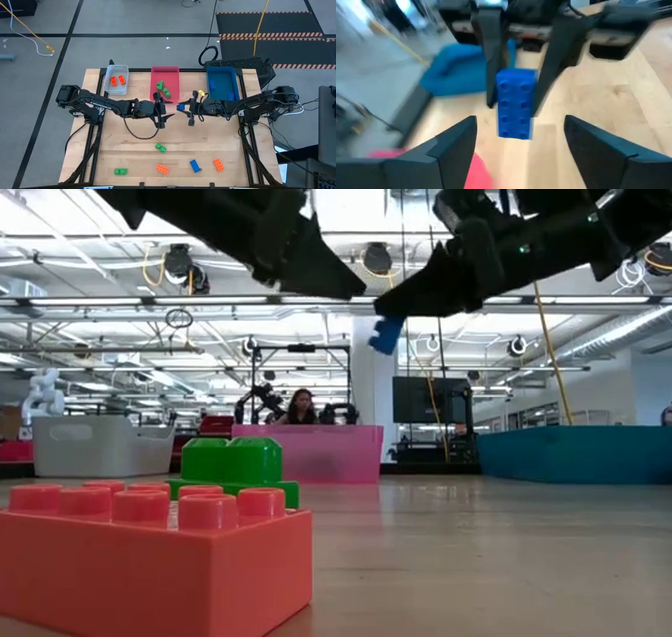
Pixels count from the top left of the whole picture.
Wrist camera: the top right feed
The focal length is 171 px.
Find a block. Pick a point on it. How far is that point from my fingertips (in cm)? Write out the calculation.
Where the fingertips would meet: at (521, 125), depth: about 11.0 cm
Block: at (516, 105), depth: about 14.5 cm
Ahead = object depth - fingertip depth = 14.5 - 11.0 = 3.5 cm
Right of the fingertips: about -0.1 cm
Down from the fingertips: about -1.1 cm
Distance = sqrt(ahead^2 + right^2 + down^2) = sqrt(3.5^2 + (-0.1)^2 + (-1.1)^2) = 3.7 cm
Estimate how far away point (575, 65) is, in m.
0.165
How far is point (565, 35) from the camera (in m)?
0.131
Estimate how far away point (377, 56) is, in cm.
398.0
